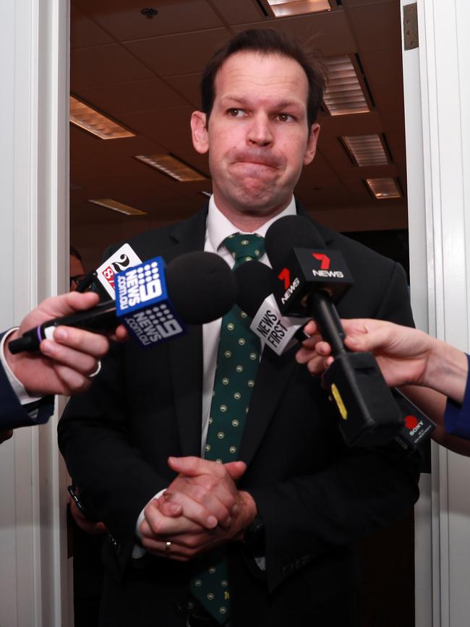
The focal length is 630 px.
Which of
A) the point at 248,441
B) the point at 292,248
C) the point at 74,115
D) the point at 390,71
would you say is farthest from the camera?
the point at 74,115

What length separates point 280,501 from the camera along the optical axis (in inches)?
48.4

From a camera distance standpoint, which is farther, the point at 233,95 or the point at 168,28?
the point at 168,28

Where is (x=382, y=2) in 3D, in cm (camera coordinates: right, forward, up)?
(91, 390, 192)

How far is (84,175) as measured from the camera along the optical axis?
8242 millimetres

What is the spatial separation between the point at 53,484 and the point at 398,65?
170 inches

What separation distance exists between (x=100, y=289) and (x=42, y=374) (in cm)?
24

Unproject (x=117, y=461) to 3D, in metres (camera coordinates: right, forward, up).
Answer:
(-0.24, 1.28, -0.30)

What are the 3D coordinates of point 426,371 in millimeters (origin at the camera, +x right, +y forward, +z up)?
(348, 1146, -105)

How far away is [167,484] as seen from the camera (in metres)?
1.28

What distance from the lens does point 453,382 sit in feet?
3.73

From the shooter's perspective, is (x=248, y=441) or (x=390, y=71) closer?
(x=248, y=441)

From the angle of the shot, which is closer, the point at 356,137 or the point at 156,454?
the point at 156,454

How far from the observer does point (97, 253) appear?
12164 millimetres

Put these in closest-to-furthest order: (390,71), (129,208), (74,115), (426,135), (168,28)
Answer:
(426,135), (168,28), (390,71), (74,115), (129,208)

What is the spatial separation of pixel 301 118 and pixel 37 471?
1.13m

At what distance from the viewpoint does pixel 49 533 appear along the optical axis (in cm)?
172

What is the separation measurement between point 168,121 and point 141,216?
533cm

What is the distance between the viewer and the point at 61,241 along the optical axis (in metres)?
1.79

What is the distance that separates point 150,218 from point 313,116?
10.2 meters

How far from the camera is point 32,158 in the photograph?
1.71m

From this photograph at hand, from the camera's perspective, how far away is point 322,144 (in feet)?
23.2

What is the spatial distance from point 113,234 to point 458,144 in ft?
36.0
